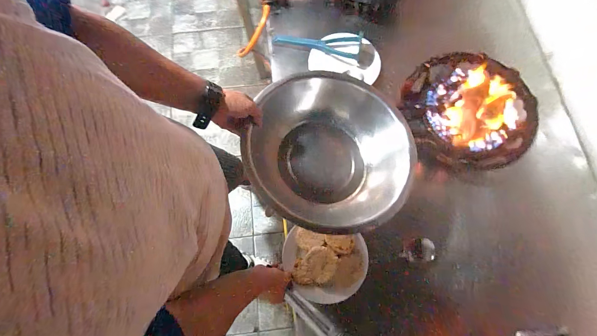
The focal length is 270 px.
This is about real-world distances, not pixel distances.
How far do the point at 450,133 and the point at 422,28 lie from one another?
0.525m

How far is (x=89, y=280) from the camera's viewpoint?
176mm

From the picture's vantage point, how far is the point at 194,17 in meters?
1.551

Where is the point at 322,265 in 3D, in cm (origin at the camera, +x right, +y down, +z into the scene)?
(5.5, 22.1, 61.4)

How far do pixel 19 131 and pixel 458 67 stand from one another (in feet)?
2.616

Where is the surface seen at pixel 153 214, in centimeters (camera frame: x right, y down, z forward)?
(-12.8, 4.1, 23.8)

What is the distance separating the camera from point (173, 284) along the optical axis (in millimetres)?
276

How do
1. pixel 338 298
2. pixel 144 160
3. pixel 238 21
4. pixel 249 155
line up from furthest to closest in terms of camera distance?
pixel 238 21 > pixel 338 298 > pixel 249 155 > pixel 144 160

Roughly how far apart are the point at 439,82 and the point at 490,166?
0.784ft

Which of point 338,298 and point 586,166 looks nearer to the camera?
point 338,298

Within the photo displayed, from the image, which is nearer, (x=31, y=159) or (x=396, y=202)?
(x=31, y=159)

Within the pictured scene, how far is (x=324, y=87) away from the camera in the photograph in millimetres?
578

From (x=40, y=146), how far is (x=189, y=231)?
160mm

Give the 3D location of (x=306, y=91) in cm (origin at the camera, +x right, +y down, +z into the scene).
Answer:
(1.8, -16.2, 57.5)

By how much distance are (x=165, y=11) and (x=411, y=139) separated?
170.9 cm

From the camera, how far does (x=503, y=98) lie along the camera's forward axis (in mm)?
650

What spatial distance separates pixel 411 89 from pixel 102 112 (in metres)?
0.693

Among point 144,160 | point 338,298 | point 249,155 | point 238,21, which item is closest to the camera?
point 144,160

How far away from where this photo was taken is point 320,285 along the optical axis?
2.019ft

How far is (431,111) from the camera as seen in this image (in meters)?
0.666

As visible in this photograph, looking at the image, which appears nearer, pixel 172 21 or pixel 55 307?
pixel 55 307

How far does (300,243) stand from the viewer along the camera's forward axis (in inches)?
25.00

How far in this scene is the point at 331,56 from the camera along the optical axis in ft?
2.548
